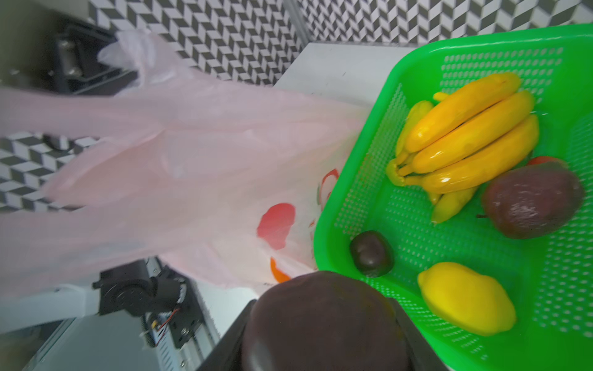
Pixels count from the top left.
<question>Depth difference? the small dark fruit at pixel <372, 253> vs. the dark brown round fruit at pixel <323, 321>. Use cm. A rough figure will do.</question>
<answer>roughly 21 centimetres</answer>
<question>Farther one, the point at <287, 35> or the point at <403, 342>?</question>
<answer>the point at <287, 35></answer>
<question>Of the point at <513, 89> and the point at <288, 28>, which has the smaller depth?</question>
<answer>the point at <513, 89></answer>
<question>Estimate the distance that separates the dark brown round fruit at pixel <323, 321> and the small dark fruit at pixel <372, 253>. Use cm. A rough figure will do.</question>
<answer>roughly 22 centimetres</answer>
<question>Between the point at <426, 176> and the point at <413, 44>, how far is it? Use cm. A rough figure will do.</question>
<answer>roughly 39 centimetres</answer>
<question>Say the depth of the point at <426, 176>. Use cm. A rough figure will do.</question>
<answer>roughly 28 centimetres</answer>
<question>The point at <393, 32> is how far from the camera? Use cm. A rough figure will do.</question>
<answer>roughly 51 centimetres</answer>
